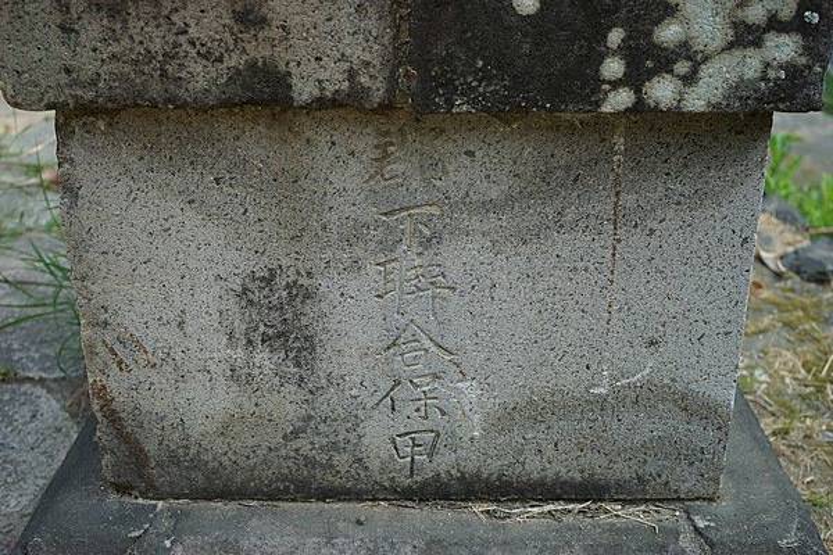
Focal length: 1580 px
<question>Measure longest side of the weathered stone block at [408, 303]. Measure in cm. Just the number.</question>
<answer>46.0</answer>
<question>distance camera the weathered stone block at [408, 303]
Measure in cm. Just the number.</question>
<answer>110.1</answer>
